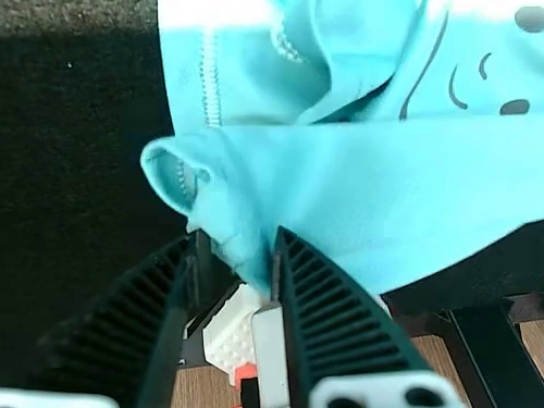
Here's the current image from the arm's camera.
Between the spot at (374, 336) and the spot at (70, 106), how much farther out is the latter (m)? 0.070
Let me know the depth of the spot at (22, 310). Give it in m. 0.242
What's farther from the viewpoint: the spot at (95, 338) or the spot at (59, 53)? spot at (59, 53)
